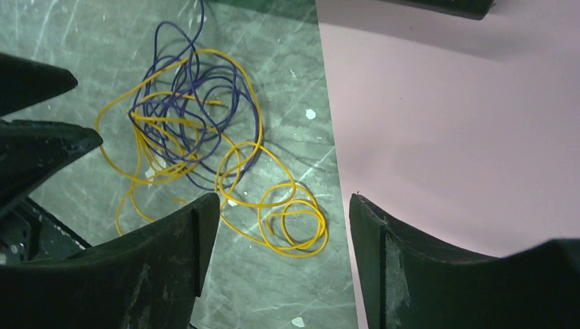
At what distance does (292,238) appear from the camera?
0.726ft

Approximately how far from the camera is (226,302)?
0.26m

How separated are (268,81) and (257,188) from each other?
0.08 metres

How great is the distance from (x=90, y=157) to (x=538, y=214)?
36.4 cm

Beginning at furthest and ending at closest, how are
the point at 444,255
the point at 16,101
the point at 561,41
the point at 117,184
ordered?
the point at 117,184 > the point at 16,101 > the point at 561,41 > the point at 444,255

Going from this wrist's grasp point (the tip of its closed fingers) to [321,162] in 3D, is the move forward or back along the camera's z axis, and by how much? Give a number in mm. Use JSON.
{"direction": "forward", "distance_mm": 55}

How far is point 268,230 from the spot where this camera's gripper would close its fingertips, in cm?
8.7

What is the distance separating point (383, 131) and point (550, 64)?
3.49 inches

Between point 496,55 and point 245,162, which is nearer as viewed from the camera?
point 496,55

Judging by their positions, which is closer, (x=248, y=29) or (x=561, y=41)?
(x=561, y=41)

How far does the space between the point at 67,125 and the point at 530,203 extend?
254 millimetres

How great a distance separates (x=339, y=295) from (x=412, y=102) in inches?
5.58

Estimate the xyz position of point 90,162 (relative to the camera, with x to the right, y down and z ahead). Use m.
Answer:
(-0.205, 0.000, 0.294)

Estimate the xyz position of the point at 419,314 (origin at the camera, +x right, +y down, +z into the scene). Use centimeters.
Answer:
(2.8, 3.4, 6.6)

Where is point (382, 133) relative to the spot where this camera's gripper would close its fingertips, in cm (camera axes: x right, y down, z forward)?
(6.0, -3.7, 3.6)

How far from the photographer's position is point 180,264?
99mm

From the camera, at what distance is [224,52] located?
0.718 feet

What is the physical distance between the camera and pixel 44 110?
1.010 feet

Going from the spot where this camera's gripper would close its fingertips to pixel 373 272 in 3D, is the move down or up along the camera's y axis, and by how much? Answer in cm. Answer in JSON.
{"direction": "down", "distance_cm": 1.9}

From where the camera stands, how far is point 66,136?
6.08 inches

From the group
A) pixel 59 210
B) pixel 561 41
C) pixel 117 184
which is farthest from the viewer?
pixel 59 210

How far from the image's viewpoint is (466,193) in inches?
6.79

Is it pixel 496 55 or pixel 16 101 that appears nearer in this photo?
pixel 496 55

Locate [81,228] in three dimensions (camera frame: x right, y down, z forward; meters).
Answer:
(-0.231, 0.070, 0.316)

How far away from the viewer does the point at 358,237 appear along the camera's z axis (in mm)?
129

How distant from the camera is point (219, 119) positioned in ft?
0.75

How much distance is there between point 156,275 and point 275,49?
0.543ft
